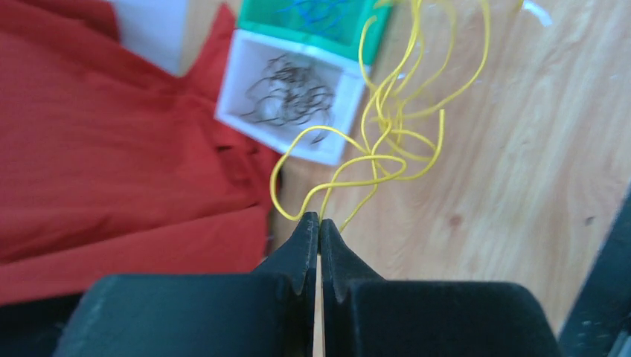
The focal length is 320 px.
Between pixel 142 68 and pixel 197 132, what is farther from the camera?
pixel 142 68

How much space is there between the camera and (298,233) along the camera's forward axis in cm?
11.6

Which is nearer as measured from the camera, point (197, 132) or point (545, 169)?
point (545, 169)

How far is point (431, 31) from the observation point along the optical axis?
0.343m

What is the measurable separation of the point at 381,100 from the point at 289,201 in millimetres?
195

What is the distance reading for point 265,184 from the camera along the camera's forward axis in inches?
17.63

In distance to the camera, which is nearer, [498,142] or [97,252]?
[97,252]

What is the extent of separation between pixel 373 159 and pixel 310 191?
0.093 metres

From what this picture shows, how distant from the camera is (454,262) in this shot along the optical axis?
33.7 centimetres

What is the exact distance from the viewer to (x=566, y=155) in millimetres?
278

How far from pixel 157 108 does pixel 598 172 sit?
564 mm

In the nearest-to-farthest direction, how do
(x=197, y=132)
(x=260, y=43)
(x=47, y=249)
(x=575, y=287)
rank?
1. (x=47, y=249)
2. (x=575, y=287)
3. (x=260, y=43)
4. (x=197, y=132)

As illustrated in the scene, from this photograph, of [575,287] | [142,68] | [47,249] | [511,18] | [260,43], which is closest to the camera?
[47,249]

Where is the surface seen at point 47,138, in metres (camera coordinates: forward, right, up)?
(0.305, -0.263, 0.041)

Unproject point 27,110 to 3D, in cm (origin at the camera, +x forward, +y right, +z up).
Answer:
(31.6, -29.3, 7.1)

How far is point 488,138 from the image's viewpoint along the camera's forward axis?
0.314m

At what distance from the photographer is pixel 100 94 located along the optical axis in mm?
435

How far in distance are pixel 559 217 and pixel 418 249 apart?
0.447 feet

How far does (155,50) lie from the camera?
1.963 feet

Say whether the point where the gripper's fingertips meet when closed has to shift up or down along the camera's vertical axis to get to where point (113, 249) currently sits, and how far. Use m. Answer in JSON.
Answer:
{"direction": "down", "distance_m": 0.032}

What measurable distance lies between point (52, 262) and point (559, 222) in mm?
398

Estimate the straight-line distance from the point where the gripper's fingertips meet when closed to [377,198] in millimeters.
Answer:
249

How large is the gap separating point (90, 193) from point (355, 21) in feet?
1.113

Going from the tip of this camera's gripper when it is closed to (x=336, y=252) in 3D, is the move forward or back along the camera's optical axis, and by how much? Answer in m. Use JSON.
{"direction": "back", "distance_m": 0.051}

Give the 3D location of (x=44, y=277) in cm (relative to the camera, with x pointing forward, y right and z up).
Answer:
(20.6, -17.9, -6.2)

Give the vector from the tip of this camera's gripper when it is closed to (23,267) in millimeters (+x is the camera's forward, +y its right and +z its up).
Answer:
(52, -188, -36)

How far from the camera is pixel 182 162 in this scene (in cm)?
43.9
